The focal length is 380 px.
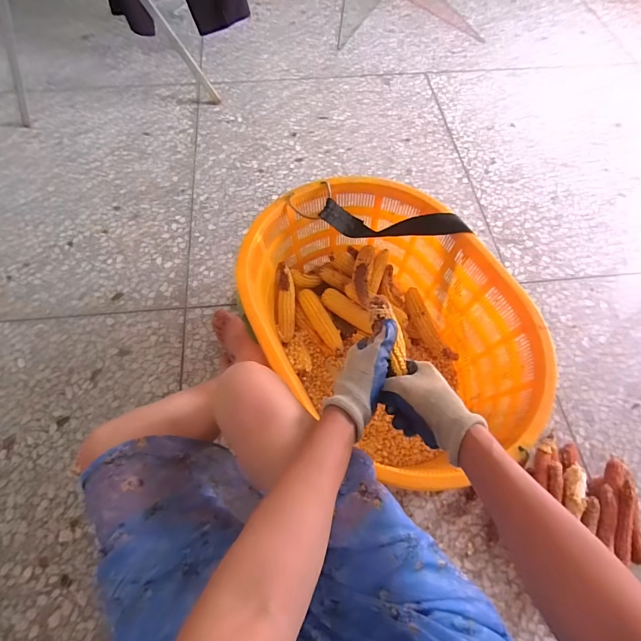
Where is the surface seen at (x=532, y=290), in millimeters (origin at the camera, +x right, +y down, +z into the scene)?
(612, -86, 1087)

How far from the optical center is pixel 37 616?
0.74m

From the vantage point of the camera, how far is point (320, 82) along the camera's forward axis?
1.58 m

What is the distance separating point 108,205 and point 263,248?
73.6 cm

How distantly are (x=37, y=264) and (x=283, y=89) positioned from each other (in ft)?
3.74

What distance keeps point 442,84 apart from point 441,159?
46.3cm

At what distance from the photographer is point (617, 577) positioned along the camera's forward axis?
26.8 cm

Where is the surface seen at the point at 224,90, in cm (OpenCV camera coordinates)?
(-40.1, -95.7, 156.9)

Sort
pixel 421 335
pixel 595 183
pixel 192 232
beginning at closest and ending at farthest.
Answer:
1. pixel 421 335
2. pixel 192 232
3. pixel 595 183

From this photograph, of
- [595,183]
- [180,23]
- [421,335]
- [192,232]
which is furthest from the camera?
[180,23]

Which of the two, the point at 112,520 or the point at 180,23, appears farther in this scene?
the point at 180,23

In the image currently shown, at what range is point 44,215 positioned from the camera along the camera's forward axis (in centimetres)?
121.1

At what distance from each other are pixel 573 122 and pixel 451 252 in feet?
3.70

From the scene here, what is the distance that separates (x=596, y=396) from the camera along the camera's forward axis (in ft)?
3.16

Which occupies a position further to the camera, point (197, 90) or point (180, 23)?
point (180, 23)

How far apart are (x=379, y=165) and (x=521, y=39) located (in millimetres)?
1133

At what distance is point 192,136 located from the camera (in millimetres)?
1408

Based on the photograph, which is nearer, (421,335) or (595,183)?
(421,335)

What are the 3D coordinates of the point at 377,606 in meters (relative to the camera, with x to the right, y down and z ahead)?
(0.055, 0.274, 0.362)

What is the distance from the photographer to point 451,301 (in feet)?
2.87

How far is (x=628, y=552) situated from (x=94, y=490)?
0.99 meters

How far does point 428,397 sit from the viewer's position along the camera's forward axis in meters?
0.41

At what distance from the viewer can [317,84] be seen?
157.2 cm
